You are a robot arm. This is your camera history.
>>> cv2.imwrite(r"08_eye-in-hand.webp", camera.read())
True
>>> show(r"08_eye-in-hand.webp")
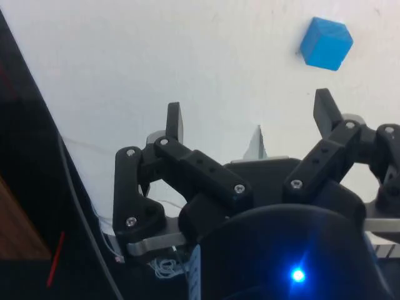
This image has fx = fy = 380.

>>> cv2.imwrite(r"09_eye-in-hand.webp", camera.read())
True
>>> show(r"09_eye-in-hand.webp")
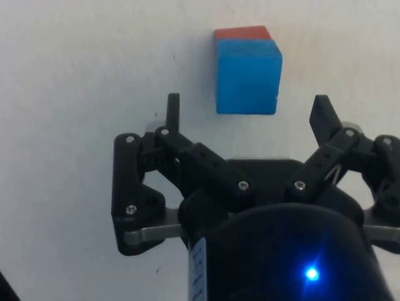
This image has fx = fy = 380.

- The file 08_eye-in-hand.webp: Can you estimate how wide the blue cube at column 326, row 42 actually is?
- 6.9 cm.
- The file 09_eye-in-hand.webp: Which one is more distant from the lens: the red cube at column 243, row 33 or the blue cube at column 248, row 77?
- The red cube.
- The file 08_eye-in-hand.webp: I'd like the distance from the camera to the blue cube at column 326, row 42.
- 51.5 cm.
